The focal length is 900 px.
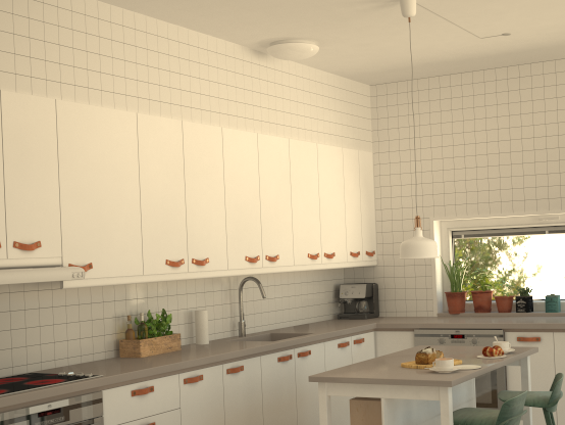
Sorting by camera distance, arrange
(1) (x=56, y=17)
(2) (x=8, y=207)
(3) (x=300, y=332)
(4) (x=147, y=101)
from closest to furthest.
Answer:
1. (2) (x=8, y=207)
2. (1) (x=56, y=17)
3. (4) (x=147, y=101)
4. (3) (x=300, y=332)

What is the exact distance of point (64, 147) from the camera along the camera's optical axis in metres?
4.72

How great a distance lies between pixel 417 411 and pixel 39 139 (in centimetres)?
240

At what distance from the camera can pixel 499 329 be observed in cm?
664

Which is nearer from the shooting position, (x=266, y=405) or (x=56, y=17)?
(x=56, y=17)

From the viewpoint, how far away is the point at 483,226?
7296 mm

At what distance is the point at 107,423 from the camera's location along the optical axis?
4528mm

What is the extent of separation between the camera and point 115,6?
202 inches

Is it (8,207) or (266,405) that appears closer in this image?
(8,207)

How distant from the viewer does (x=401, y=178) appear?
7.55 metres

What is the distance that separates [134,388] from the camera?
470cm

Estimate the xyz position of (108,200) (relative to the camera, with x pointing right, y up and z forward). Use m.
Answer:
(-0.93, 0.06, 4.96)

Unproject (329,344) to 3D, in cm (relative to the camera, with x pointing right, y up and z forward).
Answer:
(34, -94, 643)

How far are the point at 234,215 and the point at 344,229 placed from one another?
1.49 m

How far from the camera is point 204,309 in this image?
6146 mm

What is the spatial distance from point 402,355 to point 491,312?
2074 millimetres

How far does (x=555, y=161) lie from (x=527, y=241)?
70cm

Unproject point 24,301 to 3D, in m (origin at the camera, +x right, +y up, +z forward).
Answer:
(-1.35, -0.47, 4.86)

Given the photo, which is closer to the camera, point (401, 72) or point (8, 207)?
point (8, 207)

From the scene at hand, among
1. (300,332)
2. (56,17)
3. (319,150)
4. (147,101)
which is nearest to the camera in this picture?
(56,17)

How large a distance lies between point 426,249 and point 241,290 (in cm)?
182

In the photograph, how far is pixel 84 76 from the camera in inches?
192

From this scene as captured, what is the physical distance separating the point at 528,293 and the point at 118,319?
3293 mm
